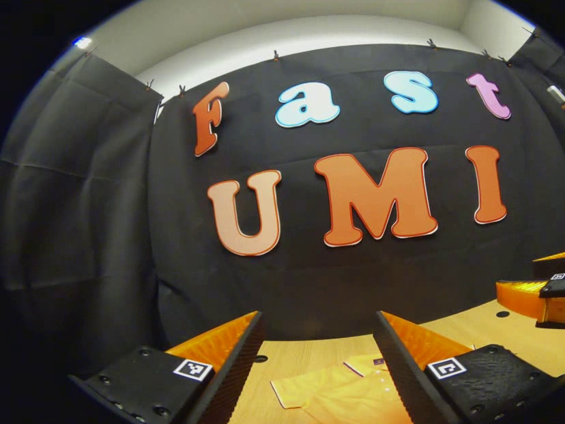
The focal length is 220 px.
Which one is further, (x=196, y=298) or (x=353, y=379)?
(x=196, y=298)

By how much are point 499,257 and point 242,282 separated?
40.46 inches

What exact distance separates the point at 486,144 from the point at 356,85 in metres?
0.607

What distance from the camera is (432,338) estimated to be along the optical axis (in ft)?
0.270

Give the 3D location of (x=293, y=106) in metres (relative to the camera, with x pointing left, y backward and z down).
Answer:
(-0.030, -0.786, -0.480)

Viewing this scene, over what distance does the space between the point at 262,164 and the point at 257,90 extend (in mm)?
431

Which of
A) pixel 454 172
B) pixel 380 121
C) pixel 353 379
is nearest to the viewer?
pixel 353 379

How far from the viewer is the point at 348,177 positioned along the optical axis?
0.702m

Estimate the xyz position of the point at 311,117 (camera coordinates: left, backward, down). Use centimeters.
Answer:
(-9.9, -76.4, -41.2)

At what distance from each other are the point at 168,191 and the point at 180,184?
0.240 feet

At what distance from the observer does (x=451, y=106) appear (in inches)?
22.85

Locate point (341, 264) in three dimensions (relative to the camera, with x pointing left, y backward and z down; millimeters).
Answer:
(-194, -691, 200)

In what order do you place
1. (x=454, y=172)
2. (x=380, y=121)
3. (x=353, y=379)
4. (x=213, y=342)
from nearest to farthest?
(x=213, y=342) < (x=353, y=379) < (x=454, y=172) < (x=380, y=121)

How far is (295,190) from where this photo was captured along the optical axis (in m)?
0.748

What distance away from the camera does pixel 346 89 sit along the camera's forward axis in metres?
0.740

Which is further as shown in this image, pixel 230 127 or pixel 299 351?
pixel 230 127

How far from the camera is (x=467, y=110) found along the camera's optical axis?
55.8 cm

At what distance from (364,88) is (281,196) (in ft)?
1.986

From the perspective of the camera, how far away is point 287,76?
2.681 feet

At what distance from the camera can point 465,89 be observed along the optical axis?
1.826 ft

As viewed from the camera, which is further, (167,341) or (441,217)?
(167,341)

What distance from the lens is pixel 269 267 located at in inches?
29.43

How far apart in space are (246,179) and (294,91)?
47.2 cm
